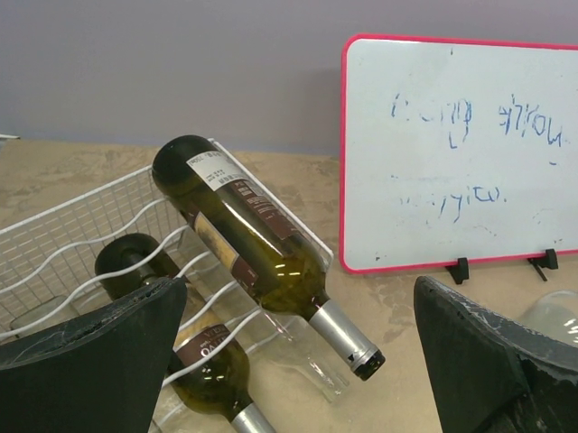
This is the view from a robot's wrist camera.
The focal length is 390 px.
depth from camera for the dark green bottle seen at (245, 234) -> Maybe 34.6 cm.
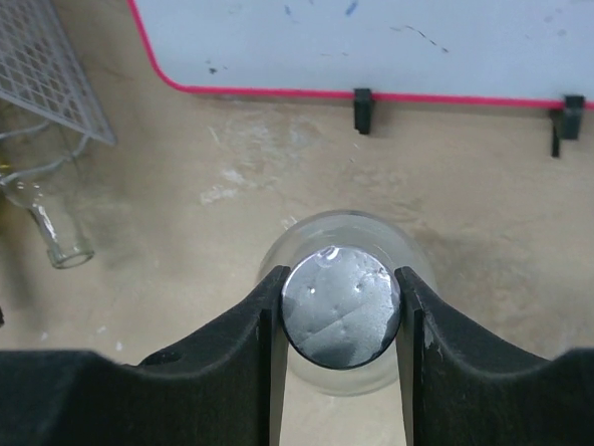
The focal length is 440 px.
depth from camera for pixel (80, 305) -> Maybe 40.0 cm.
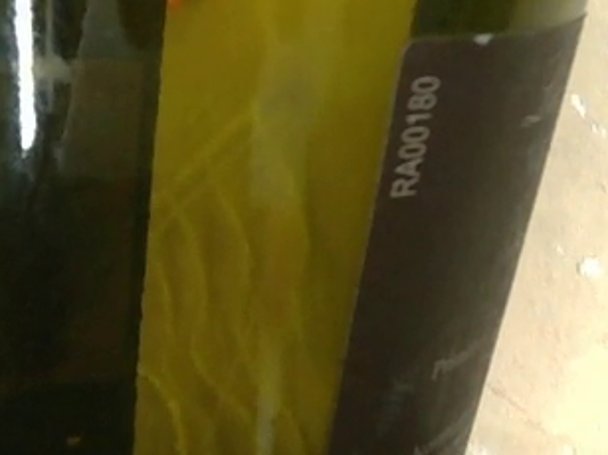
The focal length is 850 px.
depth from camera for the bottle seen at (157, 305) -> Maybe 5.9 cm.
